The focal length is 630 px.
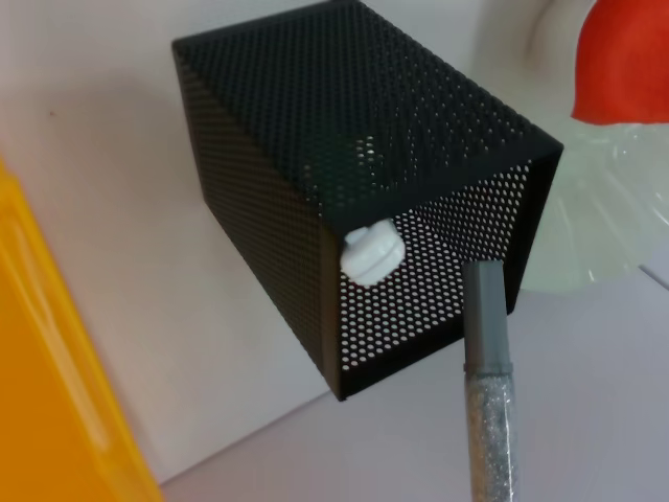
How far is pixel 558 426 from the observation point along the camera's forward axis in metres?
0.379

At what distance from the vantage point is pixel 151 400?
315mm

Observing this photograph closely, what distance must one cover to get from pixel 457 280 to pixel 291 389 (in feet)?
0.610

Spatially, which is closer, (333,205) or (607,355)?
(333,205)

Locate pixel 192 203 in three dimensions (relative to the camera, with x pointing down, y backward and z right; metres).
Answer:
(-0.020, -0.253, -0.059)

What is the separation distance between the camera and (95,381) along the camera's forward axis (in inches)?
5.57

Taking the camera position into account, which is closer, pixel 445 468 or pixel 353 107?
pixel 353 107

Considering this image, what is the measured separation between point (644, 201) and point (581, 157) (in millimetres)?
51

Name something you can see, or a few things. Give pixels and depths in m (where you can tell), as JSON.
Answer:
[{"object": "art knife", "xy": [487, 418]}, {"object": "pen holder", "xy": [315, 158], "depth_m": 0.164}, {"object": "glue", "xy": [370, 255], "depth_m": 0.144}]

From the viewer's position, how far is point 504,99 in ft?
1.026

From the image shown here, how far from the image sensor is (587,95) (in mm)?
280

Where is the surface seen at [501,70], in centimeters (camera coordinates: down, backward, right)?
(-8.5, -29.9, 7.5)

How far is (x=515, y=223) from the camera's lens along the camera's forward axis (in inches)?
7.64

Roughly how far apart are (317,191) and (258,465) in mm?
263

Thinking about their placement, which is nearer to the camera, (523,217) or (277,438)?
(523,217)

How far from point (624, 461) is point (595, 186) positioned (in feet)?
0.523

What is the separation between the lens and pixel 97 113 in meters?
0.210

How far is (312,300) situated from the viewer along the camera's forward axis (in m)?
0.175
